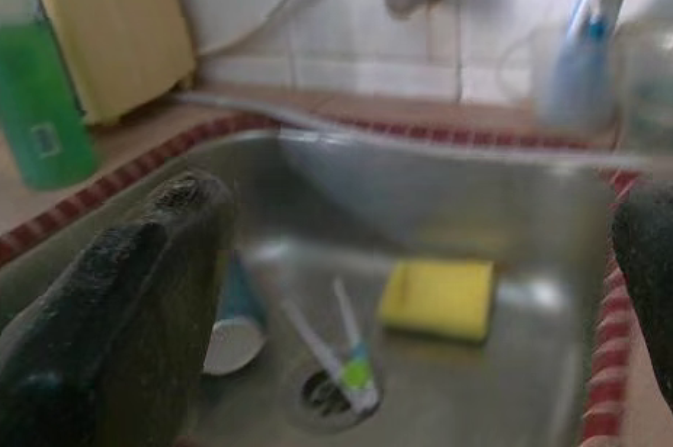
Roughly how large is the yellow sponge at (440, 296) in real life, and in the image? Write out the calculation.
Real size ~ 9.3 cm
Opposite edges: (386, 290), (490, 303)
Apparent size = sqrt((490 - 386)**2 + (303 - 290)**2) = 105 px
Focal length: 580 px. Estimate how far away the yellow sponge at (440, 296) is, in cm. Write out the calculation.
Depth = focal length * real size / apparent size = 580 * 9.3 / 105 = 51.4 cm
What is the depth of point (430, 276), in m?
0.530
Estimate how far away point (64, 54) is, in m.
0.504
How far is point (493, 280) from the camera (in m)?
0.524
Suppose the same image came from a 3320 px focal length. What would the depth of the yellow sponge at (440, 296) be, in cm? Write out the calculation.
Depth = focal length * real size / apparent size = 3320 * 9.3 / 105 = 294.1 cm
